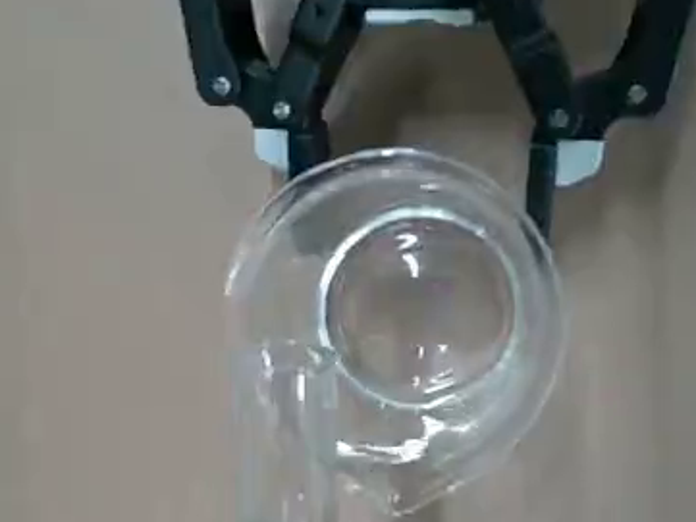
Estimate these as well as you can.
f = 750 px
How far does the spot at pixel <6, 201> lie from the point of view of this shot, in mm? About 289 mm.
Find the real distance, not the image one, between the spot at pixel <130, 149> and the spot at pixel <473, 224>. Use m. About 0.160 m.
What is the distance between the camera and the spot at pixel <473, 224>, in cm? About 16.9 cm.
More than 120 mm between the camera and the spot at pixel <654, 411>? Yes.
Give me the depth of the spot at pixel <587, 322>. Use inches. About 10.0 in.
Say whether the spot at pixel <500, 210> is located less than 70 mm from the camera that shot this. No.
